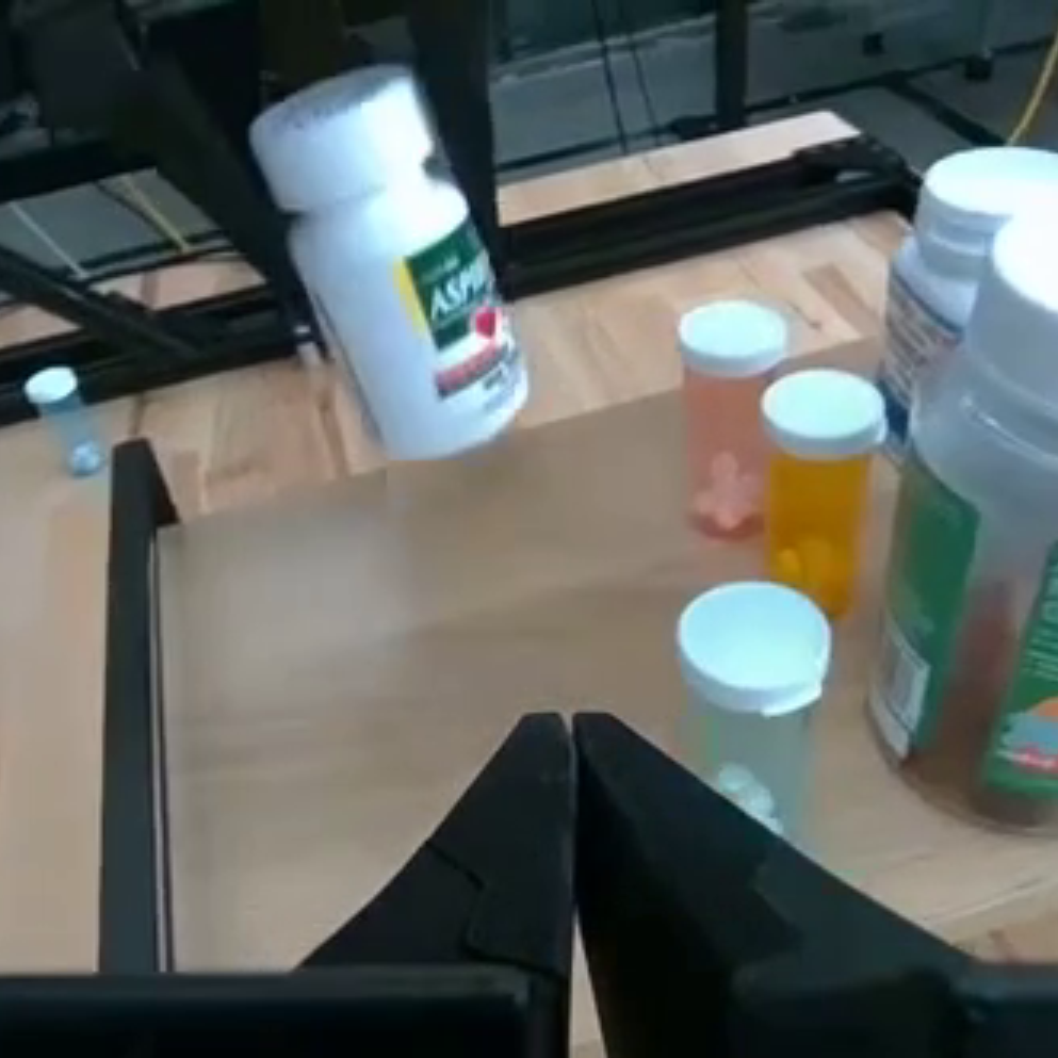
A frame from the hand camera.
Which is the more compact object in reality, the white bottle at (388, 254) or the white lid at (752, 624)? the white lid
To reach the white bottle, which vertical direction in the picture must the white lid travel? up
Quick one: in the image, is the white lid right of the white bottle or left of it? right
